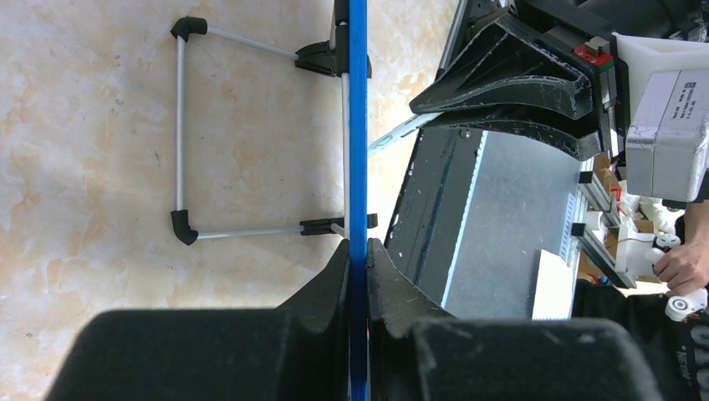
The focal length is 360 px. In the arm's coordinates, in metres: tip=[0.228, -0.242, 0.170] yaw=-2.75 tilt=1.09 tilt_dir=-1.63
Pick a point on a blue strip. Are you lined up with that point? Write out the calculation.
Blue strip: pixel (358, 200)
Where the gripper would land if it went straight down: (223, 235)
Offset right in the picture ≈ -0.022 m (as if seen from straight overhead; perspective puts the point's pixel right of the landing spot)
Offset up in the picture ≈ 0.018 m
Picture right, in the arm's axes = (cos(yaw), sin(yaw)) = (cos(-2.75), sin(-2.75)) = (-0.924, -0.382)
Picture up, in the arm's axes = (-sin(yaw), cos(yaw)) = (0.382, -0.924)
Move = offset right * picture right + offset up * picture up = -0.022 * (-0.924, -0.382) + 0.018 * (0.382, -0.924) = (0.027, -0.008) m
Goal = tip + move = (0.228, -0.242) + (0.027, -0.008) = (0.255, -0.250) m
Distance to move = sqrt(0.027^2 + (-0.008)^2) = 0.028 m
Lined up (within 0.02 m)? 0.028 >= 0.02, so no
